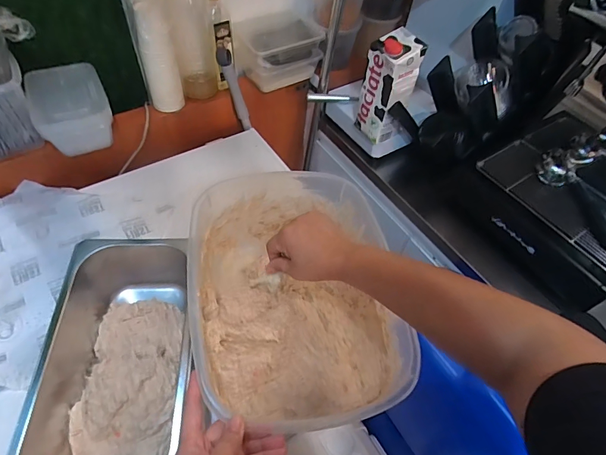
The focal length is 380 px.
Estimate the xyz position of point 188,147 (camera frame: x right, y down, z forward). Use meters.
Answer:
(-0.255, -0.178, 0.850)

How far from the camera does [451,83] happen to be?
0.76m

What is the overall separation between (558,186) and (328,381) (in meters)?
0.59

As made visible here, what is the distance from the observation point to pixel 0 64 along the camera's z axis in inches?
23.90

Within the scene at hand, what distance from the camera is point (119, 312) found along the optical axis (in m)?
0.55

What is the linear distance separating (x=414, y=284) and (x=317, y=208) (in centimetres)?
28.5

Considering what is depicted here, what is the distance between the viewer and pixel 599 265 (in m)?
0.63

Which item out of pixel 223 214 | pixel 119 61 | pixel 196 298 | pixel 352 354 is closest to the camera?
pixel 196 298

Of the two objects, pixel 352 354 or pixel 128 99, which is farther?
pixel 128 99

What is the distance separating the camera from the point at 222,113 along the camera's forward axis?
2.796 ft

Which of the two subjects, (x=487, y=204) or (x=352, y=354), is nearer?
(x=352, y=354)

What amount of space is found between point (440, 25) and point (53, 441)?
3.238 ft

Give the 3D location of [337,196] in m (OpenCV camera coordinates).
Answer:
(0.055, -0.050, 0.607)

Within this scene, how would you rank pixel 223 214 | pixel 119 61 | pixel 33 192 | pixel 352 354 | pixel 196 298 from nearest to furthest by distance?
pixel 196 298
pixel 352 354
pixel 223 214
pixel 33 192
pixel 119 61

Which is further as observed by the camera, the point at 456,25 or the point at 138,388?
the point at 456,25

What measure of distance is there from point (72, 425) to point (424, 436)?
68.6 cm

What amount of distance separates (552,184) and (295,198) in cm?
51.5

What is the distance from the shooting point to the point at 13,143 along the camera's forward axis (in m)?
0.66

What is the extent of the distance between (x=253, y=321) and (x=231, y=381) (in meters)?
0.07

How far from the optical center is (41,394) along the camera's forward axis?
470 millimetres

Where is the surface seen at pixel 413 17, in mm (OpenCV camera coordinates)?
(251, -478, 868)

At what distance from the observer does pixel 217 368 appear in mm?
454

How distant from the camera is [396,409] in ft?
2.85
